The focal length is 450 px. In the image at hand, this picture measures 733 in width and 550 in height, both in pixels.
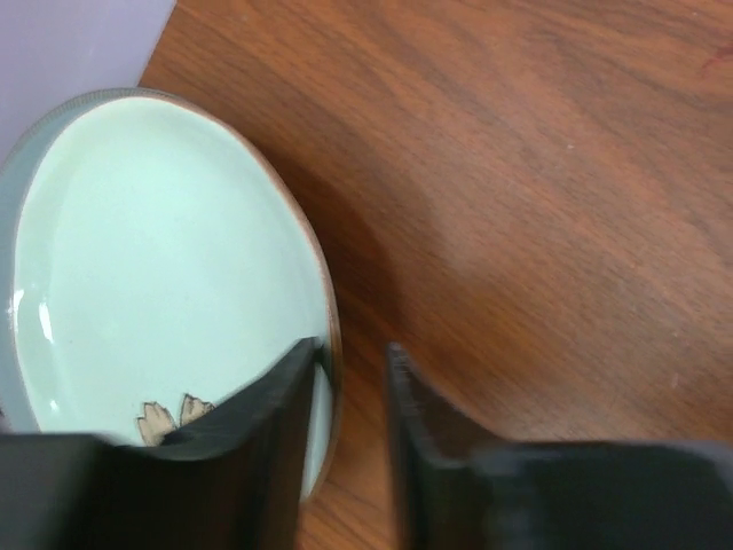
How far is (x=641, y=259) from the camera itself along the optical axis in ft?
0.558

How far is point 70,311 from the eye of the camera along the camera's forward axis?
0.223 metres

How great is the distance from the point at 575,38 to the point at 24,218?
0.266 meters

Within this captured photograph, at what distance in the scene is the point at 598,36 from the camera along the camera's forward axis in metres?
0.169

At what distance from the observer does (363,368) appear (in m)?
0.214

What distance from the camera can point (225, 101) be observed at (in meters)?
0.229

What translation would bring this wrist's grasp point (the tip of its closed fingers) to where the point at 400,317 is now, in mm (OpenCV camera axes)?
(20, -6, 58)

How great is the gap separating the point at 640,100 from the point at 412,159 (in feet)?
0.296

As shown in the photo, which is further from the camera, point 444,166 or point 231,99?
point 231,99

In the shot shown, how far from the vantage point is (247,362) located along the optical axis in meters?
0.187

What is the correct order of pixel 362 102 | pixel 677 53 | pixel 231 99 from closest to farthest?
pixel 677 53
pixel 362 102
pixel 231 99

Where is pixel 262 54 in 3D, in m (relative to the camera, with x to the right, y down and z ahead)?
(-0.055, -0.111, 0.219)

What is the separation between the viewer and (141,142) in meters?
0.190

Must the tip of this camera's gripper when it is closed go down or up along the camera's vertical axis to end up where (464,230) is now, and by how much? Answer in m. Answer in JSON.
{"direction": "up", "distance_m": 0.045}

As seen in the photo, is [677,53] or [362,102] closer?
[677,53]

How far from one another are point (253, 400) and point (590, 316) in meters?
0.141

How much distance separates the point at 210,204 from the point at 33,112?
0.155 m

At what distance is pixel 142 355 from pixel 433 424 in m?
0.176

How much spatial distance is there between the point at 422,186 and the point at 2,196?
0.211 m

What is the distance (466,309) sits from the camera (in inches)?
7.70

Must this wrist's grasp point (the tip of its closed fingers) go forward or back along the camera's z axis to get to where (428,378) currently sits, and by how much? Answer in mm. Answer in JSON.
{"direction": "forward", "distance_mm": 56}

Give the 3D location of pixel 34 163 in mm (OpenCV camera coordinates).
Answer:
(-166, -56, 215)

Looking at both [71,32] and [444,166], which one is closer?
[444,166]

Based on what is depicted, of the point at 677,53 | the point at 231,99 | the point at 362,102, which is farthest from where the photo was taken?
the point at 231,99

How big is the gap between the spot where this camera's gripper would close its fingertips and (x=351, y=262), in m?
0.072

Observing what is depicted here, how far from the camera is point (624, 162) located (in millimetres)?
169

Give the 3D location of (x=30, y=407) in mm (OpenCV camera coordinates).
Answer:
(-174, 65, 223)
